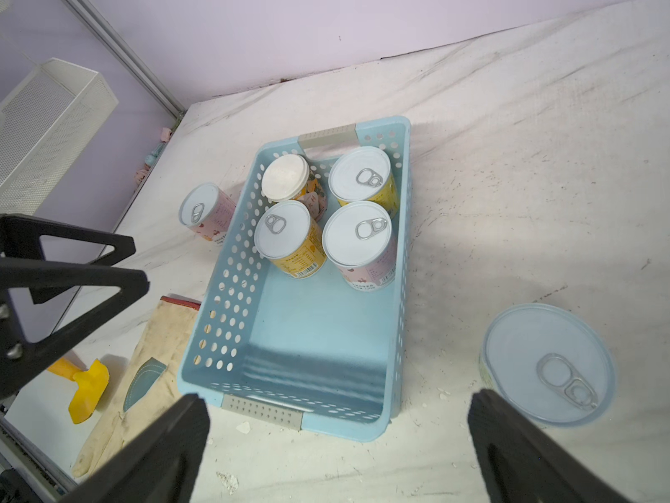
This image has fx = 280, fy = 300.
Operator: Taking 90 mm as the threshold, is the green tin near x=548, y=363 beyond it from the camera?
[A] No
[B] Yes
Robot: B
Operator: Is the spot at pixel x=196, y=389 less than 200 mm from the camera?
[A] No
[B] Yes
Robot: A
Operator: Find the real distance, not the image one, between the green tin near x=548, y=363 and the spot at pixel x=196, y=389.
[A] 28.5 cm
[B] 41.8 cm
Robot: A
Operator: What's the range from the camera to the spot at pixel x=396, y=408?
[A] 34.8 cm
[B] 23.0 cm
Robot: B
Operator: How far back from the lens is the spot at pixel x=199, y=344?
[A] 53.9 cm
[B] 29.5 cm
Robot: B
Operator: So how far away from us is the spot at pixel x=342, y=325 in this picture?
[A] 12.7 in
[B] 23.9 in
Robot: A
